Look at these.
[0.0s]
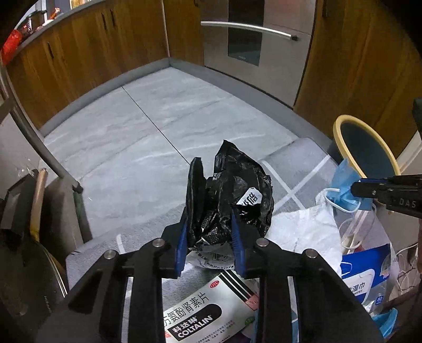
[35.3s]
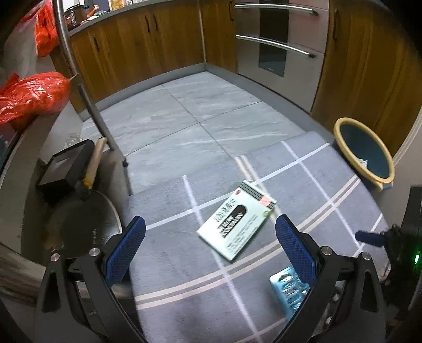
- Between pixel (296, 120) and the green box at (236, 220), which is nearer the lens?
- The green box at (236, 220).
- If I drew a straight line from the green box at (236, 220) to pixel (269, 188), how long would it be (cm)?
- 9.8 centimetres.
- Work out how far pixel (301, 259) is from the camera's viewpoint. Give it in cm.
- 6.8 centimetres.
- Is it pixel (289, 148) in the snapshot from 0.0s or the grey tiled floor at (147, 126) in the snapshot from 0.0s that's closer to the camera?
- Pixel (289, 148) in the snapshot from 0.0s.
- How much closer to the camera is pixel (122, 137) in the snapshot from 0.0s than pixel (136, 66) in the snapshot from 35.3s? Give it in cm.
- 34.0 centimetres.
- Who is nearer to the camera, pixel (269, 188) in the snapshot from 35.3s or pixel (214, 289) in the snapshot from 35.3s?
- Pixel (214, 289) in the snapshot from 35.3s.
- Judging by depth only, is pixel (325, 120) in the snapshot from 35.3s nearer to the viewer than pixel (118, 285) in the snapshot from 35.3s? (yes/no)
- No.
